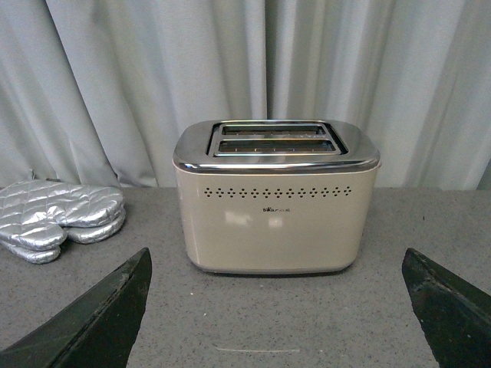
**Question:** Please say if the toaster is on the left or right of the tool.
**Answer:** Right

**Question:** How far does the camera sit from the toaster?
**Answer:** Roughly 34.8 centimeters

